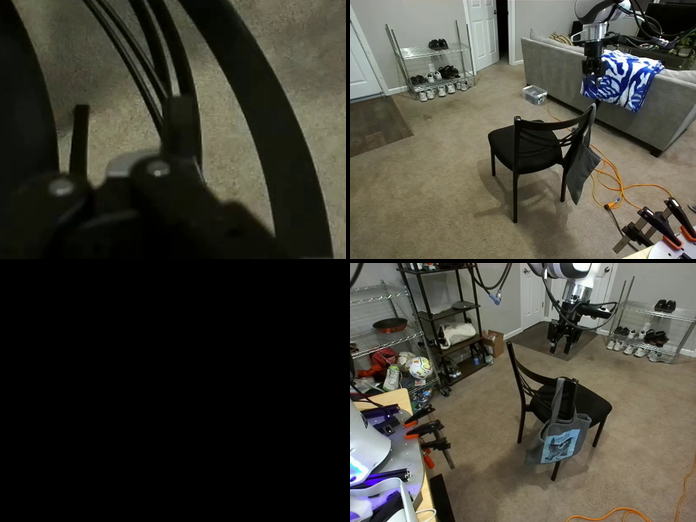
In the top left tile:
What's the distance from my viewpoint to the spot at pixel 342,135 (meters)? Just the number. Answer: 1.35
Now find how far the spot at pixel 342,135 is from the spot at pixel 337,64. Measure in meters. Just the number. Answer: 0.17
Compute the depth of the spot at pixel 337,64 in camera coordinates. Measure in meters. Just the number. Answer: 1.28
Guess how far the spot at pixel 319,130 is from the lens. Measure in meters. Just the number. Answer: 1.34
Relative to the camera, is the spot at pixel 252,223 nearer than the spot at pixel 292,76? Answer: yep
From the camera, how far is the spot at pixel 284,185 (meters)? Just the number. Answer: 0.34
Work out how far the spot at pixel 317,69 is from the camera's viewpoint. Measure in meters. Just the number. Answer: 1.28
